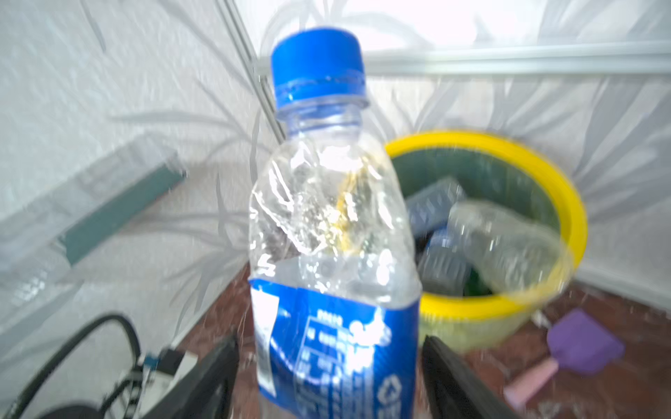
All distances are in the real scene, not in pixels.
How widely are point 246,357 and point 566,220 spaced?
0.620 m

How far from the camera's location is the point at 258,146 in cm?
72.4

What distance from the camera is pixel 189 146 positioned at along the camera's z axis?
0.577 m

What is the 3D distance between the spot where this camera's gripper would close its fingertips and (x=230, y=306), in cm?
64.8

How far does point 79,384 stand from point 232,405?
0.364 m

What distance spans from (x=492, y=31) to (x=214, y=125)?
0.589 meters

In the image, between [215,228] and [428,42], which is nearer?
[428,42]

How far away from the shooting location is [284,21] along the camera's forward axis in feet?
1.636

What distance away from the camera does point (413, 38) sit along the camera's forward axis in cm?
38.3

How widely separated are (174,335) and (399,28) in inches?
34.30

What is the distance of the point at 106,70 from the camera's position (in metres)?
0.432

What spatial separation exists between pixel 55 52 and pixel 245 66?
0.349m

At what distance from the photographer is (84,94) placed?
41.9 cm

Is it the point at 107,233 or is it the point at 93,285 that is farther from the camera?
the point at 93,285

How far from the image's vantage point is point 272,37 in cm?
54.6

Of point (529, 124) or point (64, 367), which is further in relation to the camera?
point (64, 367)

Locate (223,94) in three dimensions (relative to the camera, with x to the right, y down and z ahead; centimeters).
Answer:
(-26.3, -28.1, 60.5)

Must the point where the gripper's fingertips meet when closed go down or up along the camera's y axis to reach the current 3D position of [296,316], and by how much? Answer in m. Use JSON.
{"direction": "up", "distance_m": 0.020}

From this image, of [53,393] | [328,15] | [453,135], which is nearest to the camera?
[453,135]

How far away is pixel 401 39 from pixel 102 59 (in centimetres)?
52.8

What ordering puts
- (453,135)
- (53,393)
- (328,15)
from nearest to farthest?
(453,135), (328,15), (53,393)

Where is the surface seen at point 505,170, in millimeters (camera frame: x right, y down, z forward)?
(249, -53, 329)

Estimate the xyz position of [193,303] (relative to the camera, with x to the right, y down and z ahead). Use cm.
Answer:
(-39.0, 25.3, 69.3)

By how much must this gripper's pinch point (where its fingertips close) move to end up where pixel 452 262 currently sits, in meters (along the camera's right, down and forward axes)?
(0.173, 0.016, 0.230)

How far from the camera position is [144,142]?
1.645 feet

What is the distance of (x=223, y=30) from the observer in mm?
563

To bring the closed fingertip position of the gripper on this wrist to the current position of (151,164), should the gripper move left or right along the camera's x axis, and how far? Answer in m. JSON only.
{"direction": "left", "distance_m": 0.372}
